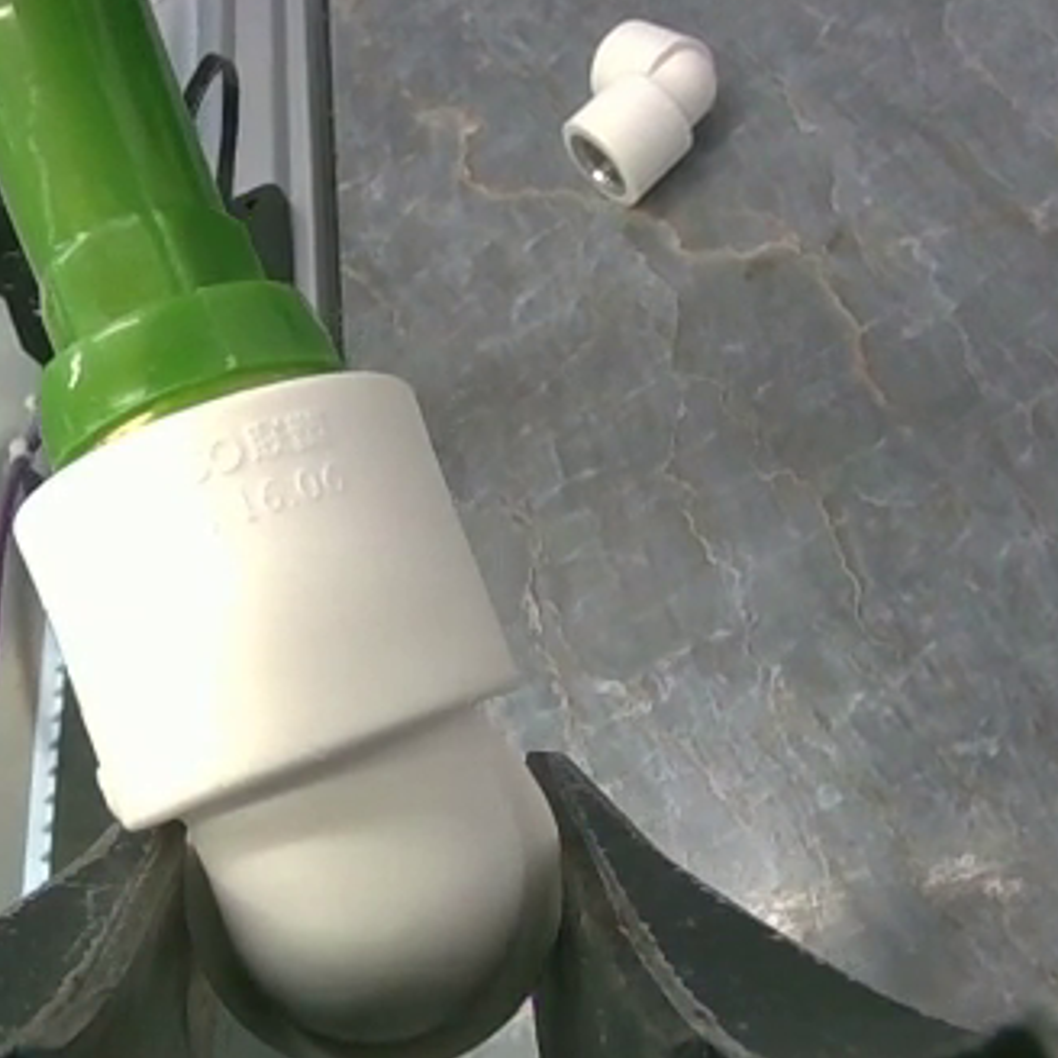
Could you tell me the width of the white elbow fitting at (x=649, y=72)? I need it in centimeters.
Answer:
About 4.0 cm
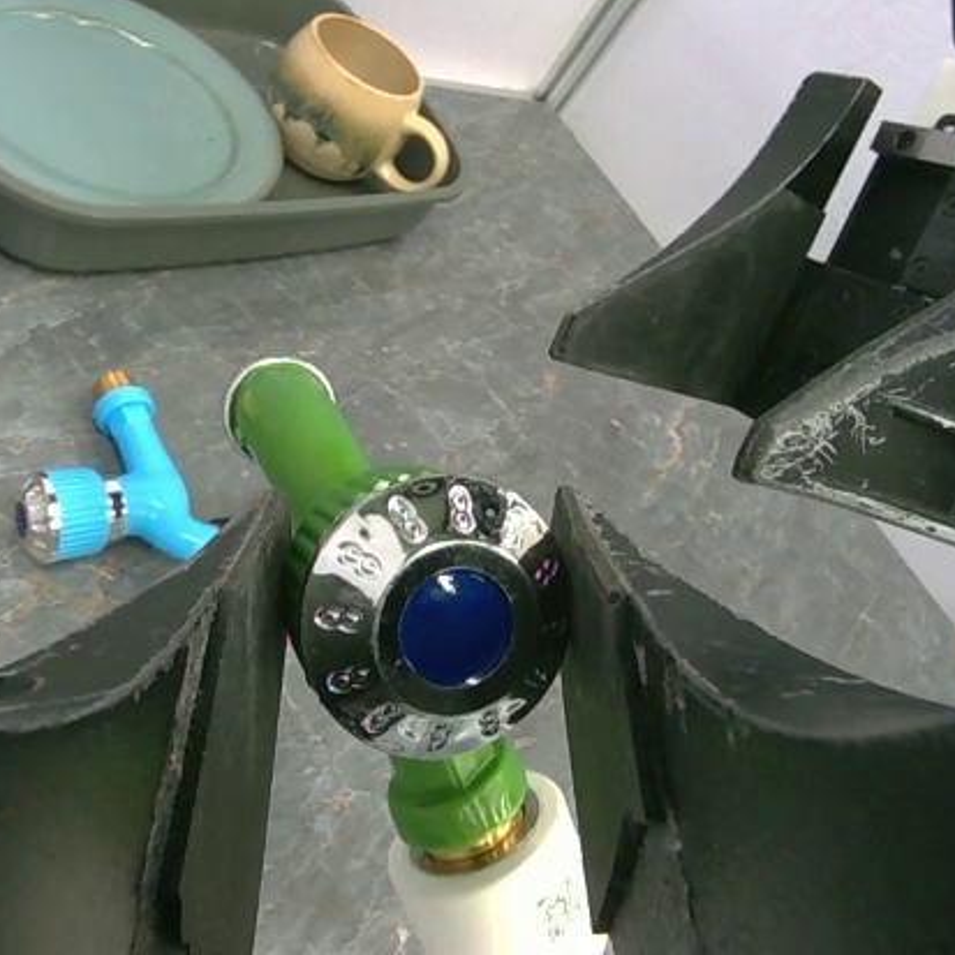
Could you tell me the width of the mug? I need it in centimeters.
Answer:
About 10.5 cm
